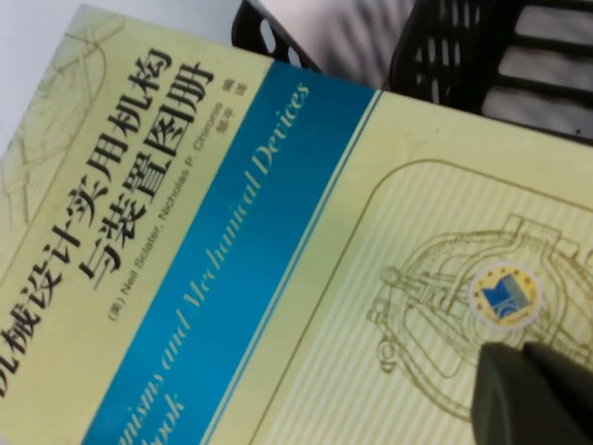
Order the surface at [145, 268] and the surface at [106, 34] by distance to the camera: which is closest? -> surface at [145, 268]
